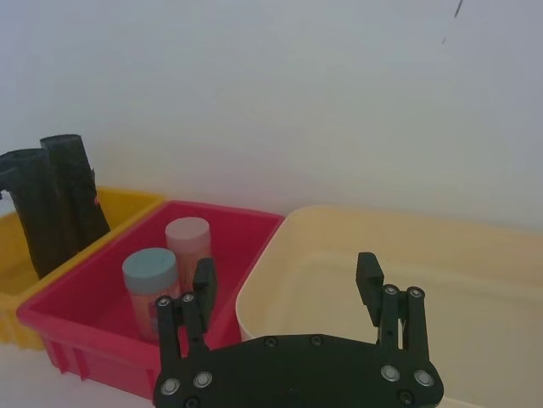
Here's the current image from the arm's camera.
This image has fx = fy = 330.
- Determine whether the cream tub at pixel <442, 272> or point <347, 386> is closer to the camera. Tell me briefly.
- Closer: point <347, 386>
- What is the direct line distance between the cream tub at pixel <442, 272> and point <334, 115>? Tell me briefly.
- Just about 0.249 metres.
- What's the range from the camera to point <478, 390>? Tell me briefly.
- About 0.295 metres from the camera.
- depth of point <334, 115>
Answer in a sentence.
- It's 0.430 metres away.
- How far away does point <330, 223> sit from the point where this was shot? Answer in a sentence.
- I'd say 0.459 metres.
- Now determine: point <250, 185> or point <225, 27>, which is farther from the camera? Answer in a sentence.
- Point <250, 185> is the farther one.
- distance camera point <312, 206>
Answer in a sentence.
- The depth is 0.491 metres.
